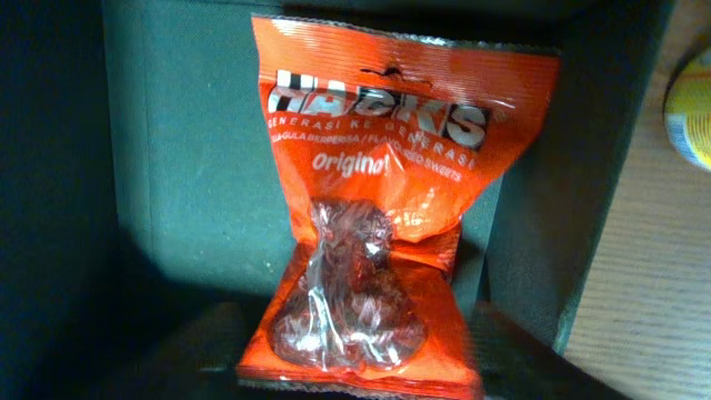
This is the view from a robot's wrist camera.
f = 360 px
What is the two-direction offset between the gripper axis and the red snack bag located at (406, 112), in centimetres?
Shift 2.0cm to the right and 4.4cm up.
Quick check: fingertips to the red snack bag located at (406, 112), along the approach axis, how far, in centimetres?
About 6.5cm, forward only.
